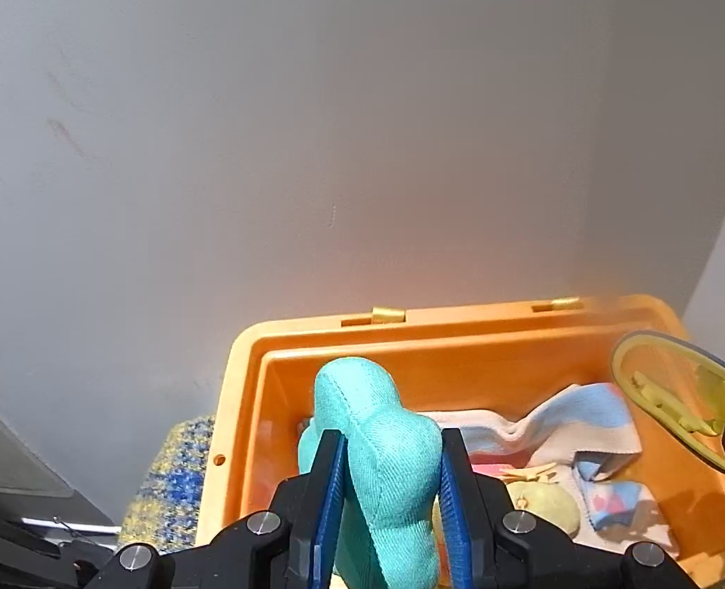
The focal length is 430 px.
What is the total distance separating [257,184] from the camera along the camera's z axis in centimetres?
28.1

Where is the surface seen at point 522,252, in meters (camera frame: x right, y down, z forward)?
(0.116, -0.032, 0.298)

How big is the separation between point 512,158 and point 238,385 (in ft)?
0.719

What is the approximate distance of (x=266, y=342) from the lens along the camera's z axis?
26.4 cm

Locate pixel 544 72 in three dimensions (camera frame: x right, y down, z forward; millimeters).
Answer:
(104, -134, 214)

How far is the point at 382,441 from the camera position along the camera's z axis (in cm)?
10.0

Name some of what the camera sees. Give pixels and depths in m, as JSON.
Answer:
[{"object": "teal plush", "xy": [384, 476], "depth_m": 0.096}, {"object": "orange bin", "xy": [240, 419], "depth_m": 0.221}]

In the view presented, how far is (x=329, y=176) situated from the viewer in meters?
0.280

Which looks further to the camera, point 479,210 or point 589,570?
point 479,210

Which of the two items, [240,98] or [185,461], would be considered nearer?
[240,98]

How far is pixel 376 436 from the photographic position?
0.102m

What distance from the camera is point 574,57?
0.669 feet

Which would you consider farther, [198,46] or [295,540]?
[198,46]

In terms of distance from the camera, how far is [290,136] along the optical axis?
0.260 metres

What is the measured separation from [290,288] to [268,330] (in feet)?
0.235

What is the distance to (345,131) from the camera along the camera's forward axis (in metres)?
0.259

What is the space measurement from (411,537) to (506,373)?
0.192 metres

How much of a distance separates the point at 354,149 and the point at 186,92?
0.115m
